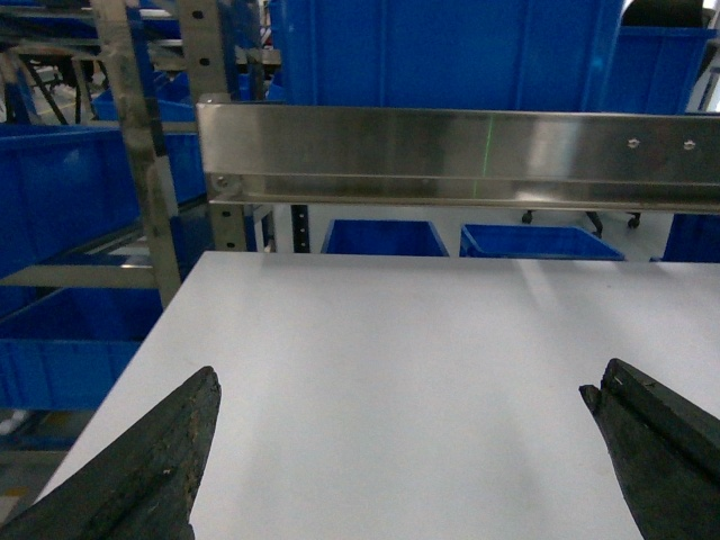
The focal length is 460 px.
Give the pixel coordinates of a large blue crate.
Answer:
(56, 196)

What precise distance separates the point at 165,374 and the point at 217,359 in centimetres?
4.3

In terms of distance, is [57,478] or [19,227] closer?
[57,478]

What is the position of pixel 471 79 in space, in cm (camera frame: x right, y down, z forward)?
(9.8, -19.7, 44.5)

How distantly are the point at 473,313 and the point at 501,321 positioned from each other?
29mm

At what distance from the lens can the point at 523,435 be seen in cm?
33.6

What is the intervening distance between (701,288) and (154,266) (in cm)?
71.0

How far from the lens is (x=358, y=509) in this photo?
28.3 cm

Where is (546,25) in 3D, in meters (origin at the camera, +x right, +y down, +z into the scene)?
(0.164, -0.239, 0.425)

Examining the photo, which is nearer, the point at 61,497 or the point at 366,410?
the point at 61,497

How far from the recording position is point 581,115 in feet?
1.45

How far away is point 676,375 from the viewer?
394 mm

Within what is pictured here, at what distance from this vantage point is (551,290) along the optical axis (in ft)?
1.66

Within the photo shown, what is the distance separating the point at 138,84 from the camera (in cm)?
53.7

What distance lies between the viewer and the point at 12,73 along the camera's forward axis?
3.942 ft

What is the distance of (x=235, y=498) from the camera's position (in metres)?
0.28

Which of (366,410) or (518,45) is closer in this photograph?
(366,410)

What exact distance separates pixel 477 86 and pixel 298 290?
279mm
